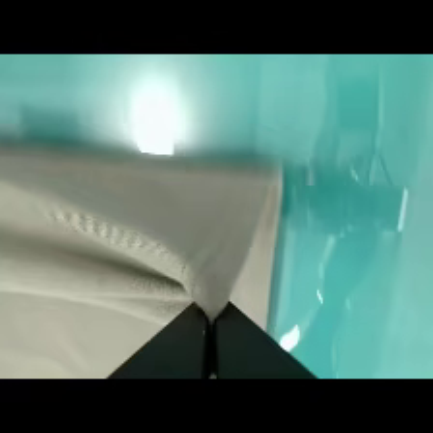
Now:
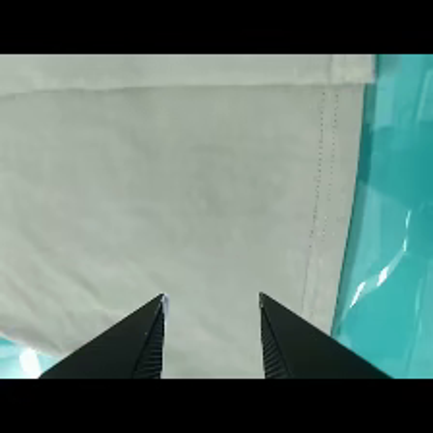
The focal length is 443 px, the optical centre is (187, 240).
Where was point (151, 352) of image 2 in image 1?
on the gripper
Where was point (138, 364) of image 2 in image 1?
on the gripper
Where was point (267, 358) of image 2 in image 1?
on the gripper
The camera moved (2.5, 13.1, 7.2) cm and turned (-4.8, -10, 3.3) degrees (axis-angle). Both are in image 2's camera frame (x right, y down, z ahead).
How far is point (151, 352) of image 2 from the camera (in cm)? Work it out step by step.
Match in image 1: it moves with the camera, so can't triangulate
Depth: about 14.3 cm
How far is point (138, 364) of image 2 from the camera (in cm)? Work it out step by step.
Match in image 1: it moves with the camera, so can't triangulate
Depth: about 12.6 cm
